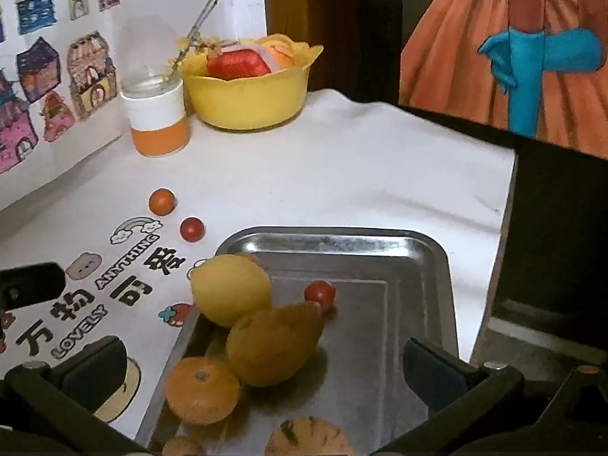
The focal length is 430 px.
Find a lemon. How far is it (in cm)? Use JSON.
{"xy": [231, 290], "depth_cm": 30.9}
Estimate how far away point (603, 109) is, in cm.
62.0
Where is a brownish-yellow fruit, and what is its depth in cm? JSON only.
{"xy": [274, 344], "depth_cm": 27.0}
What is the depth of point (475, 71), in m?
0.73
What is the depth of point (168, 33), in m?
0.58
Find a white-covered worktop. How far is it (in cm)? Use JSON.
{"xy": [317, 164], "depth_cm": 52.9}
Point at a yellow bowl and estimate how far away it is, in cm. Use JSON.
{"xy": [248, 103], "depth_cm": 54.9}
